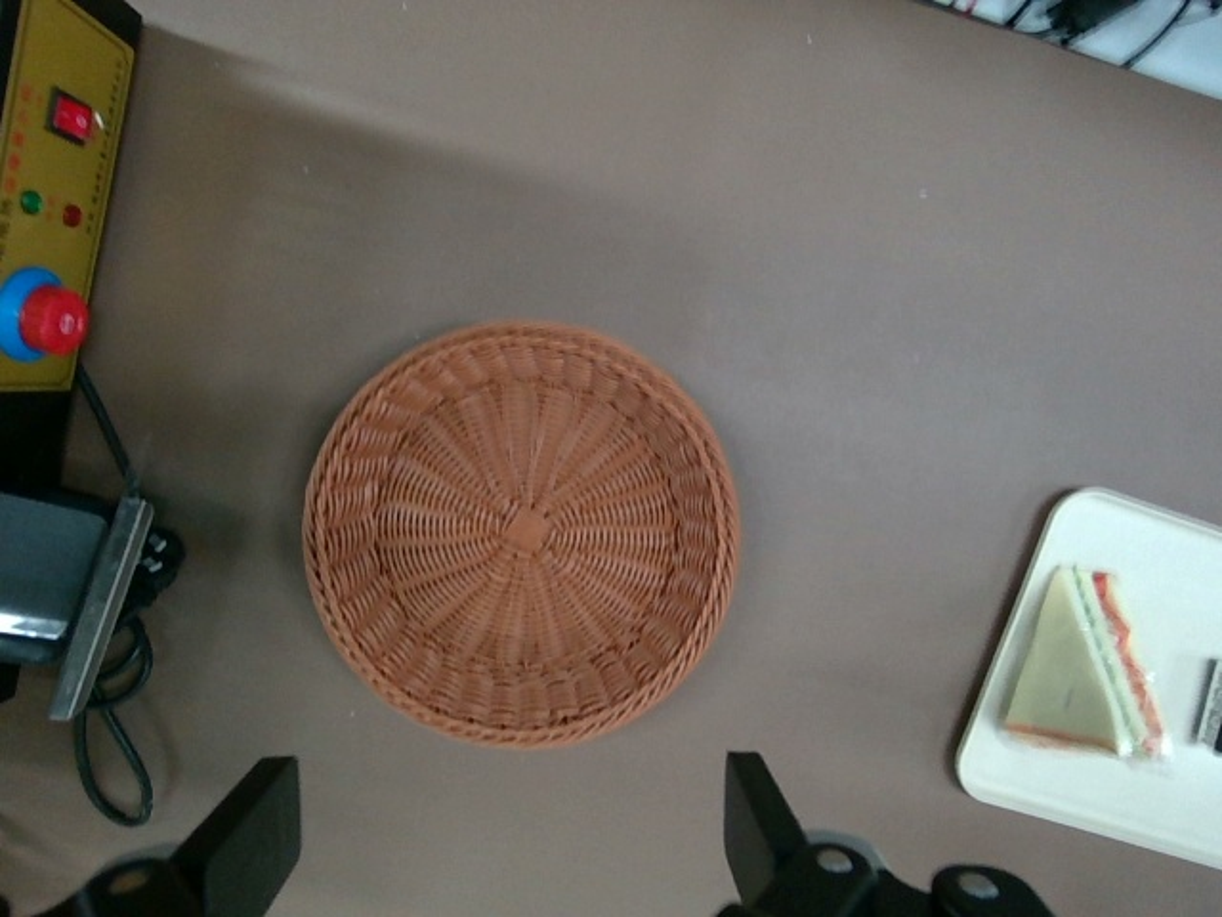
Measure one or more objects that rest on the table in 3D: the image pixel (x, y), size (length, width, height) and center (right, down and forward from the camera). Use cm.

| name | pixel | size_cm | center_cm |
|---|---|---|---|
| round brown wicker basket | [518, 533] | [28.8, 28.6, 5.1] | [-6.2, 5.5, 53.3] |

